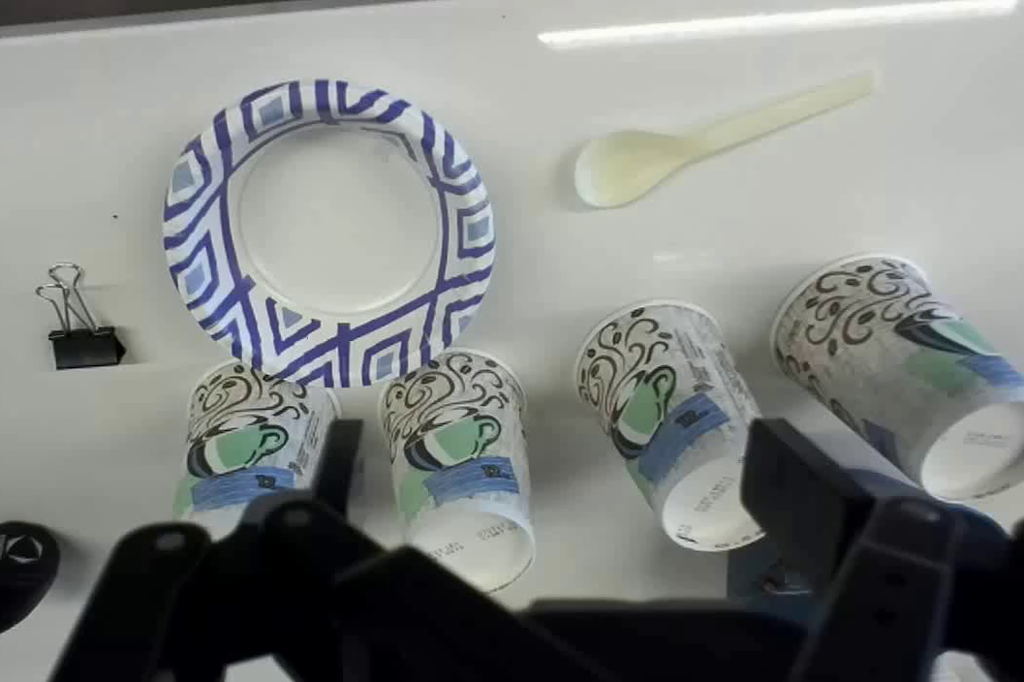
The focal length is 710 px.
(1) If I add a logo on one half, which half makes it overlap the patterned paper plate located at (340, 301), left or right?
[A] right
[B] left
Solution: B
(2) Relative to the binder clip, is the camera's pointing error a rightward one?
[A] no
[B] yes
Solution: B
(3) Which side edge, left or right, could the patterned paper plate located at (340, 301) reach only after the longer sideways trip?
[A] right
[B] left
Solution: A
